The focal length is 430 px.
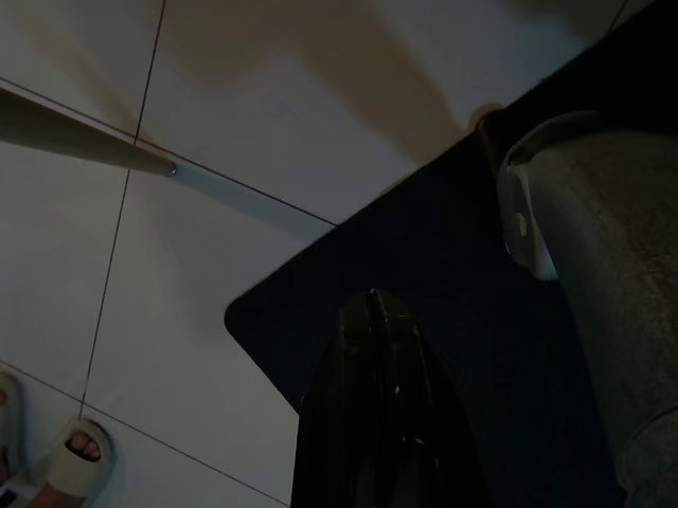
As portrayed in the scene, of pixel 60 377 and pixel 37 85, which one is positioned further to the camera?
pixel 60 377

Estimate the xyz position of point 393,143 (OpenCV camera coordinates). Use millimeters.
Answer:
(68, -148, 583)

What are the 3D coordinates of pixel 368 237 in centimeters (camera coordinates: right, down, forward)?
(3.6, -2.3, 62.3)

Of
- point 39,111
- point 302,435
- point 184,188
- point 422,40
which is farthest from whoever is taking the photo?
point 184,188

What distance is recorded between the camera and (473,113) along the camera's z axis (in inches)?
21.81

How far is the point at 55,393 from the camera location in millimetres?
845

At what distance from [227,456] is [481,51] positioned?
0.787 metres

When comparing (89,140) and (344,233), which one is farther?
(344,233)

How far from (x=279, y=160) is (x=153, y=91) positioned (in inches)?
8.26

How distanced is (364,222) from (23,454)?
2.866 feet

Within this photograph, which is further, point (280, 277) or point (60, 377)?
point (60, 377)

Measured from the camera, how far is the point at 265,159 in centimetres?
62.1

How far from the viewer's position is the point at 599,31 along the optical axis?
50.7 centimetres

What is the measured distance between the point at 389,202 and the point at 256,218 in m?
0.199

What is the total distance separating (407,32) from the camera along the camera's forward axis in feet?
1.778

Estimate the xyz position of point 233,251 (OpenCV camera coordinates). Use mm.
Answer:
(-169, -3, 670)

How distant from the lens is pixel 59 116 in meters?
0.379

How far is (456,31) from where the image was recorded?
0.531m

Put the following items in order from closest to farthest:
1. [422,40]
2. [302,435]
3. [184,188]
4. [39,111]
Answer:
[302,435]
[39,111]
[422,40]
[184,188]

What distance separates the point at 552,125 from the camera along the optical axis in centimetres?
26.0

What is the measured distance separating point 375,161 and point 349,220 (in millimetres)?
92

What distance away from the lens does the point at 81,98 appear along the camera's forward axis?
647 mm

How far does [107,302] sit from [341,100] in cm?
53.7
